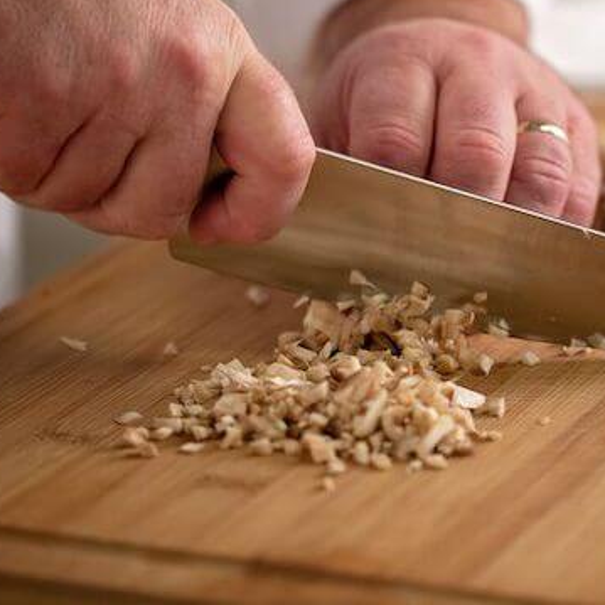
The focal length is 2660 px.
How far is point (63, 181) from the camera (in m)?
0.726
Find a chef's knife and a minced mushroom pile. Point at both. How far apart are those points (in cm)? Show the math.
Chef's knife: pixel (422, 241), depth ≈ 77.9 cm
Minced mushroom pile: pixel (342, 390), depth ≈ 73.5 cm
Gap in the image plane ≈ 4.5 cm
Depth gap = 77.9 - 73.5 = 4.4 cm
Straight-line distance = sqrt(gap in the image plane^2 + depth gap^2) = sqrt(4.5^2 + 4.4^2) = 6.3 cm
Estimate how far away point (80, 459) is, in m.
0.727
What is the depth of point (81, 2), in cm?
70.2
